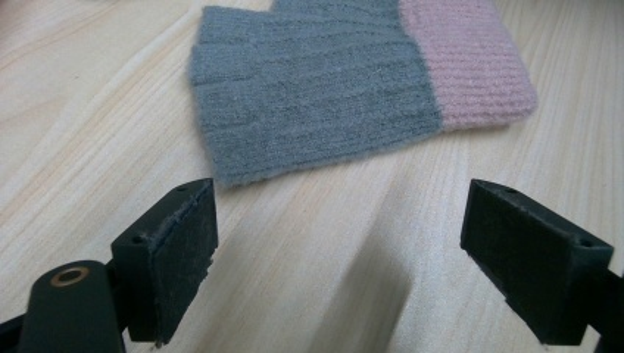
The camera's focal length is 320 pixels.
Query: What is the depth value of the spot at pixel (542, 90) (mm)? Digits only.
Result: 172
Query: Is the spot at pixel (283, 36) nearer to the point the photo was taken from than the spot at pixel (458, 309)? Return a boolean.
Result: false
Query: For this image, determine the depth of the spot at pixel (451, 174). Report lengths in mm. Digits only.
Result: 140
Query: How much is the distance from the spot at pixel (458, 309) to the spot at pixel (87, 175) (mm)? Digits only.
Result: 145
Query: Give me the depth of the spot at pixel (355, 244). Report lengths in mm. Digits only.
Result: 121
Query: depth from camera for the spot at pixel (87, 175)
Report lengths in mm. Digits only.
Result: 117
